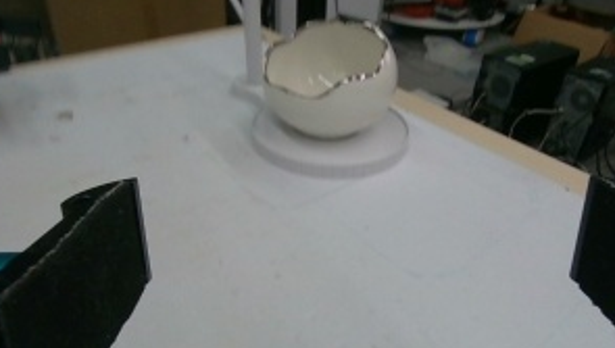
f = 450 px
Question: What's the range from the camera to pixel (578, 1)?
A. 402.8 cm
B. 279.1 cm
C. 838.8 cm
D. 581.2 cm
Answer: B

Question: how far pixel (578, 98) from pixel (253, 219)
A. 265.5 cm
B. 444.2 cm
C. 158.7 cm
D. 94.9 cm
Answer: C

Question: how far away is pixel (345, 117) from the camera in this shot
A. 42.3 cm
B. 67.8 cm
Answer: A

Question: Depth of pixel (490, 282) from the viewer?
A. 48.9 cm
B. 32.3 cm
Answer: B

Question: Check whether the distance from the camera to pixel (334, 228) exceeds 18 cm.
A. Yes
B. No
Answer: A

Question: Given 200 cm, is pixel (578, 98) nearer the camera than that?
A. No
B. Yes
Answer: B

